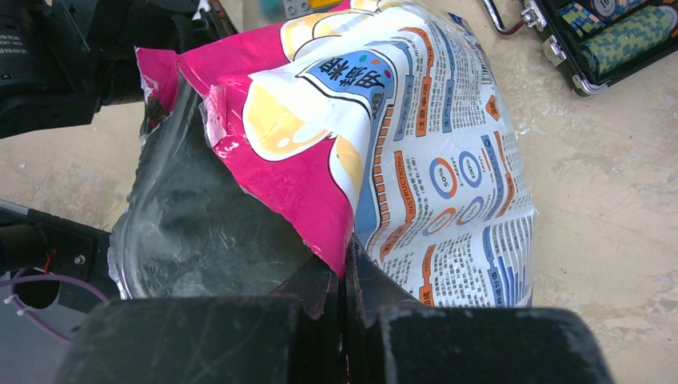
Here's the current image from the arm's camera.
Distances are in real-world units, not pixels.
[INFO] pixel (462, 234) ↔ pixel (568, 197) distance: 24.1 cm
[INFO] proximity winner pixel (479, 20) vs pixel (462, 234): pixel (462, 234)
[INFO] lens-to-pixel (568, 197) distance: 39.1 cm
